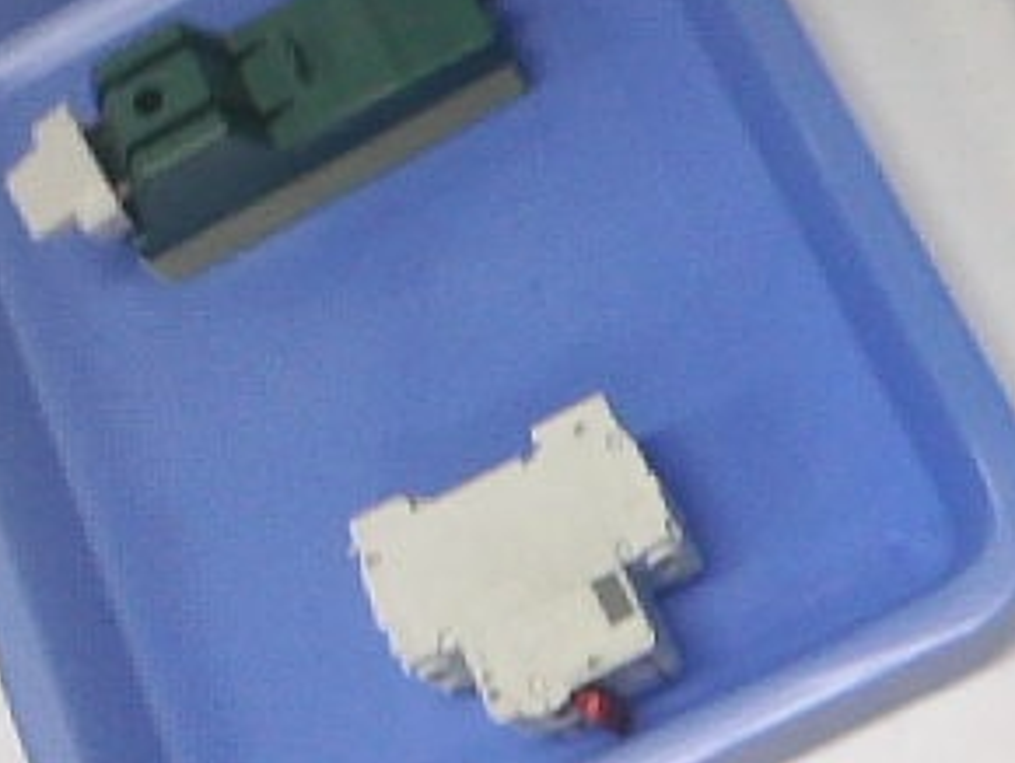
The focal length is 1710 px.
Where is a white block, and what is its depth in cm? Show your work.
Position in the image: (512, 561)
Opposite edges: (397, 658), (677, 515)
Apparent span = √((677 − 397)² + (658 − 515)²) = 314 px
Actual span ≈ 7.5 cm
Depth = focal length × actual span / apparent span = 1710 × 7.5 / 314 = 40.8 cm
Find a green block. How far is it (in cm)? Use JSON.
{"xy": [306, 96], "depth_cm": 45.8}
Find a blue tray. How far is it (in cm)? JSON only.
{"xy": [778, 288], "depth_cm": 45.2}
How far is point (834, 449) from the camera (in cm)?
43.9
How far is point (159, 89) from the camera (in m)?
0.45
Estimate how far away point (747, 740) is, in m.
0.40
